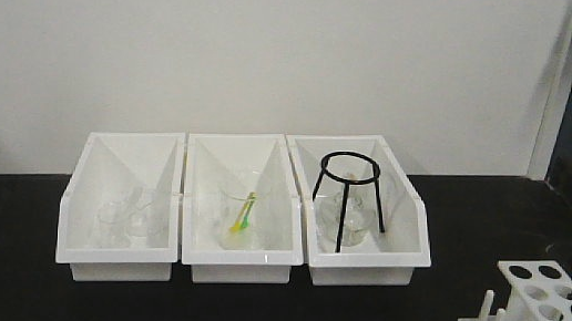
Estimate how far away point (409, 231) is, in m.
0.73
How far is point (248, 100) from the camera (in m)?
0.92
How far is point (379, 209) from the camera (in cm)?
82.4
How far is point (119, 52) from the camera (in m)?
0.88
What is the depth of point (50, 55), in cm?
88.5
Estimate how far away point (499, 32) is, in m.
0.87
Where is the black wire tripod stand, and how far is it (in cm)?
(377, 165), 84.6 cm
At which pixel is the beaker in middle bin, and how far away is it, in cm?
(239, 189), 89.3 cm
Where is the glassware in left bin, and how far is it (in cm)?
(116, 225), 82.4 cm
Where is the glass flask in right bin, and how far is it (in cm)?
(356, 229), 81.3 cm
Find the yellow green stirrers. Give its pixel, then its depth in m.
(241, 224), 0.816 m
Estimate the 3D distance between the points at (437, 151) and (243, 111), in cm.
35.5
